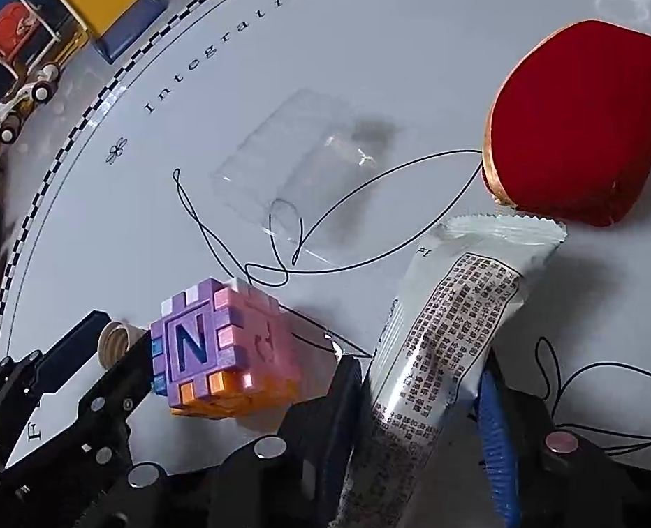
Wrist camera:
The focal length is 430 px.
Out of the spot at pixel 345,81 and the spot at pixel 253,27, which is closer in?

The spot at pixel 345,81

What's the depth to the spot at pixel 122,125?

32.1 cm

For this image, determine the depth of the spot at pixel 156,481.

7.2 cm

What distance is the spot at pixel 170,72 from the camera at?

31.7 cm

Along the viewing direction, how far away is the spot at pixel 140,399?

15.6 cm

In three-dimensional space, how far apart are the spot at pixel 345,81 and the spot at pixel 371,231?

9.5 cm

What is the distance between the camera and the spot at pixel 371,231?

17.2 cm

